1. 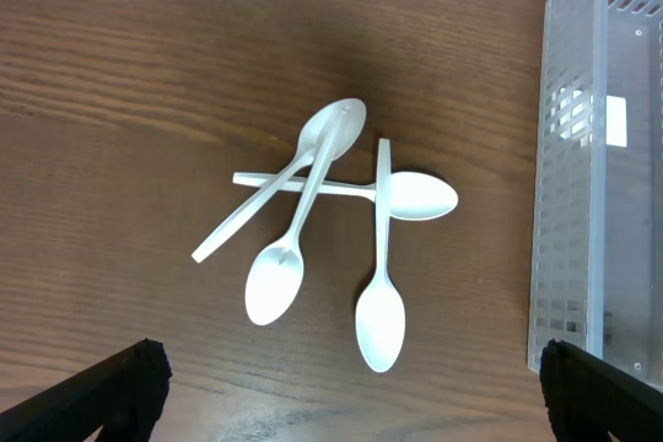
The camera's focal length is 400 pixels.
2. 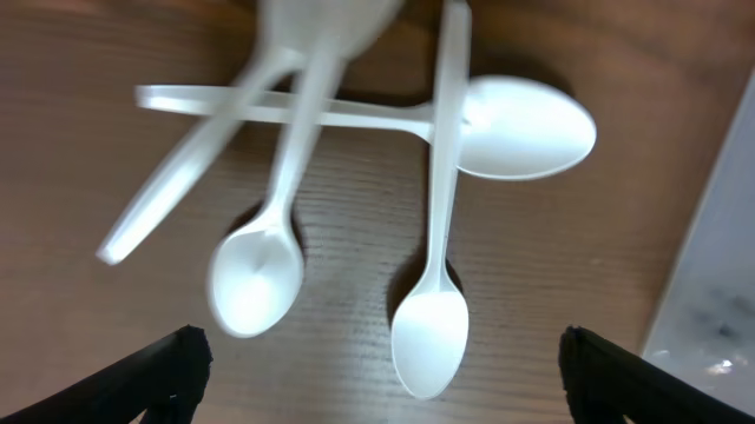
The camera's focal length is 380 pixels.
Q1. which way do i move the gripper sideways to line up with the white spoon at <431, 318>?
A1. Right

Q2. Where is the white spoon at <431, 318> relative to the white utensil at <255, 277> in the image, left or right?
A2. Right

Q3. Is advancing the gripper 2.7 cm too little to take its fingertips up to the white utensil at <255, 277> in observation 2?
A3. Yes

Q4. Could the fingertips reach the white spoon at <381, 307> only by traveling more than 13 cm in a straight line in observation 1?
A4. Yes

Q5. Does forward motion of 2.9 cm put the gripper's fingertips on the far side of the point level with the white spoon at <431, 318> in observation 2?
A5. No

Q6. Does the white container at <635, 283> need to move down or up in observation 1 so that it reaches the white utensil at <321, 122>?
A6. Up

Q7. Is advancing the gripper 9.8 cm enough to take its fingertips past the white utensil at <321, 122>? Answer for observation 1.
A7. No

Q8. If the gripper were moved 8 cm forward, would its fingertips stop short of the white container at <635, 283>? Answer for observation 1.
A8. Yes

